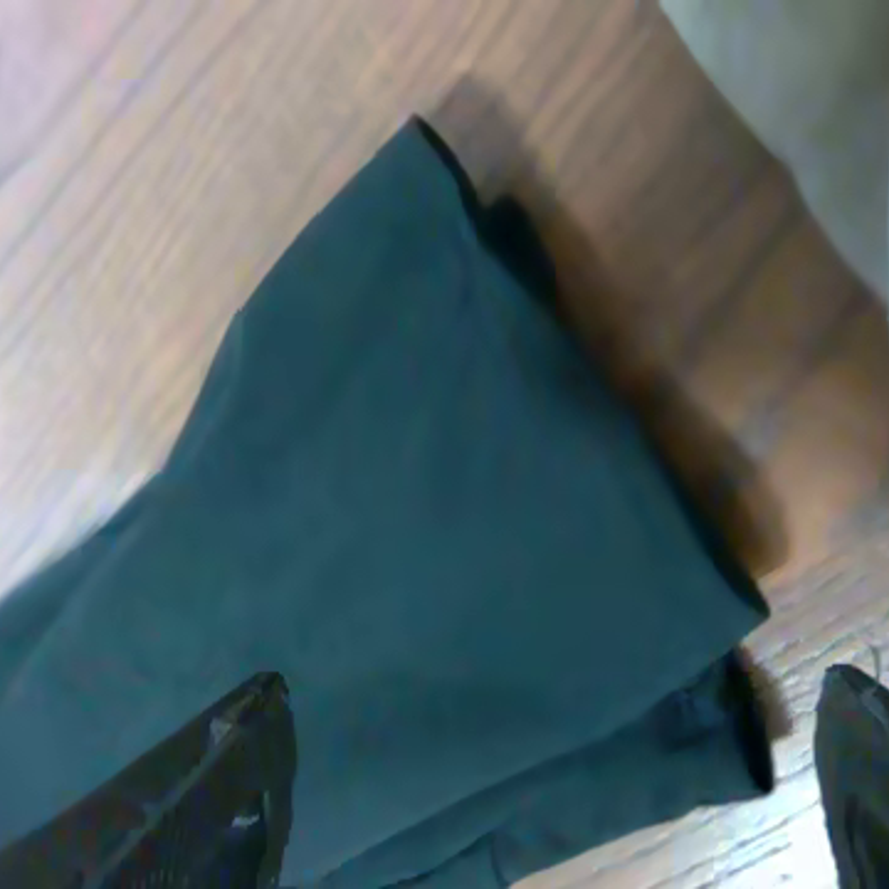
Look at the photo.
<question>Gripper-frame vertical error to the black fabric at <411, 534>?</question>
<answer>down by 25 millimetres</answer>
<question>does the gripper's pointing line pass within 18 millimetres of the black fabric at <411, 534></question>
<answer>no</answer>
